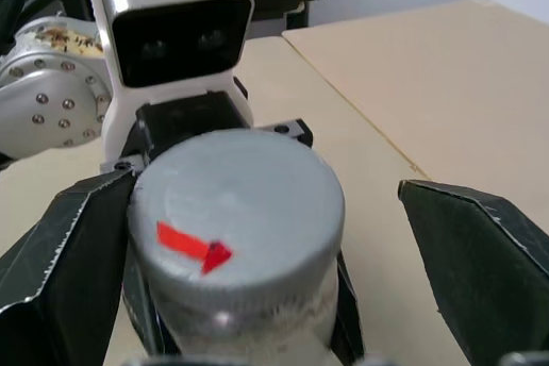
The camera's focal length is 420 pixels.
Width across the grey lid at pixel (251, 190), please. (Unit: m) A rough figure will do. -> 0.05 m.
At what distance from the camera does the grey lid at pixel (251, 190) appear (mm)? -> 93 mm.
